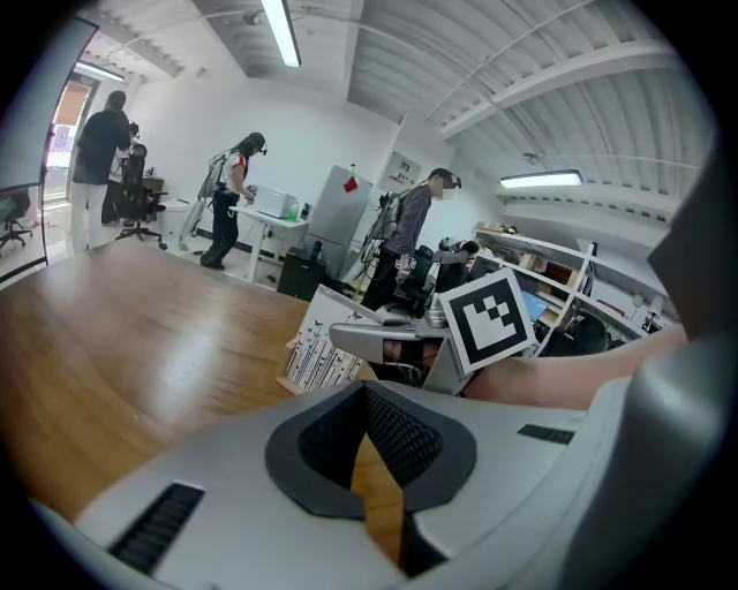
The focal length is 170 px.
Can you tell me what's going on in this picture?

Seen past a gripper's jaws, a wooden table sits in a bright white room where several people stand working, some wearing headgear and backpacks.

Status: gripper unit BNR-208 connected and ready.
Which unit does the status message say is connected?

BNR-208

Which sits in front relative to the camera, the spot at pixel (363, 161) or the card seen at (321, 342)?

The card seen at (321, 342) is the nearer one.

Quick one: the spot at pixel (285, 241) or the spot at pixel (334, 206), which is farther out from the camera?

The spot at pixel (285, 241) is deeper.

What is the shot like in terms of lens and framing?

Wide fisheye view with dark corners

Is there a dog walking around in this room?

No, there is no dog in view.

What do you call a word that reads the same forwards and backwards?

A palindrome

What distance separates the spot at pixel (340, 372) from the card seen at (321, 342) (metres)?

I get 0.04m.

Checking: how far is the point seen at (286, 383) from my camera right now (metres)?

The camera is 0.21m from the point seen at (286, 383).

